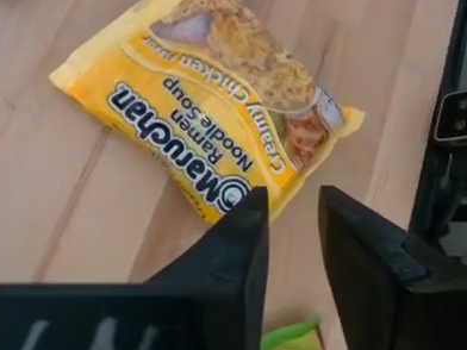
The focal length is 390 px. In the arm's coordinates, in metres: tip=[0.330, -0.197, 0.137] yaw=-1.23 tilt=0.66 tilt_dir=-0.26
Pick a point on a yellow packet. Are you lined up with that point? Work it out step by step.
Yellow packet: at (210, 143)
Spot straight below the gripper: (193, 210)
Gap right in the image ≈ 0.005 m
Gap up in the image ≈ 0.036 m
Image right, in the arm's axes = (cos(yaw), sin(yaw)) = (cos(-1.23), sin(-1.23)) = (0.334, -0.942)
Image up, in the arm's axes = (-sin(yaw), cos(yaw)) = (0.942, 0.334)
Move = gap right × image right + gap up × image up = 0.005 × (0.334, -0.942) + 0.036 × (0.942, 0.334) = (0.036, 0.007) m
Target = tip + move = (0.330, -0.197) + (0.036, 0.007) = (0.366, -0.190) m
Length of the move = √(0.036² + 0.007²) = 0.037 m
Lined up (within 0.02 m)? 0.037 ≥ 0.02, so no
